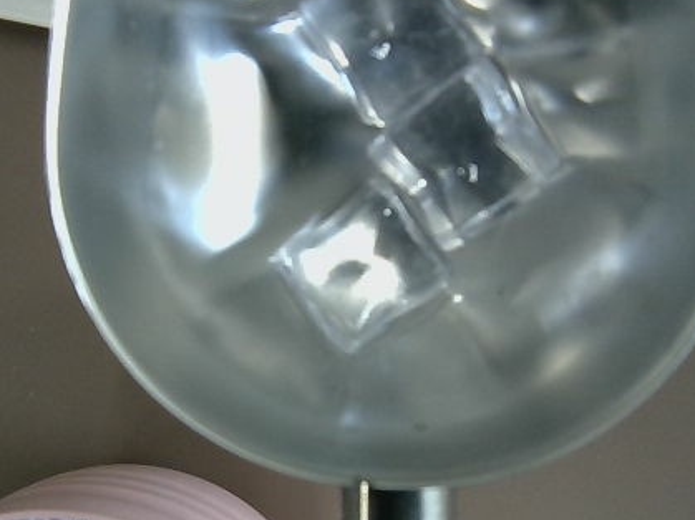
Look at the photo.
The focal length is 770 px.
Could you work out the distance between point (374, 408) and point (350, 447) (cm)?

Somewhere around 1.0 centimeters.

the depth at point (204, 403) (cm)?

Around 13.2 centimeters.

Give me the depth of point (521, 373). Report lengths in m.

Somewhere near 0.146 meters.

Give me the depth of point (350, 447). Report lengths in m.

Point (350, 447) sits about 0.129 meters away.

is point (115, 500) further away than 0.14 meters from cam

yes

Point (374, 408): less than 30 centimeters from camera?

yes

